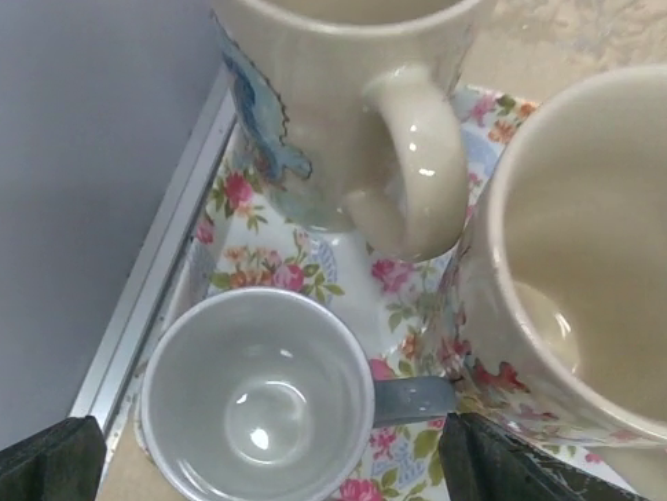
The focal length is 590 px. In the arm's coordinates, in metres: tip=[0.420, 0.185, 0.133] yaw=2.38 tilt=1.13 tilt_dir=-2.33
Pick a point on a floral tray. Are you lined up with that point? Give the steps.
Floral tray: pixel (249, 249)
Going straight down, the gripper lands at: (282, 450)
Gap right in the image ~ -0.018 m
Gap up in the image ~ 0.097 m
Image right, in the arm's axes = (cos(yaw), sin(yaw)) = (cos(2.38), sin(2.38)) = (-0.724, 0.690)
Image up, in the arm's axes = (-sin(yaw), cos(yaw)) = (-0.690, -0.724)
Move = gap right * image right + gap up * image up = -0.018 * (-0.724, 0.690) + 0.097 * (-0.690, -0.724) = (-0.054, -0.083) m
Goal = tip + move = (0.420, 0.185) + (-0.054, -0.083) = (0.366, 0.102) m
Length of the move = sqrt((-0.054)**2 + (-0.083)**2) = 0.099 m
Lined up (within 0.02 m)? 0.099 >= 0.02, so no
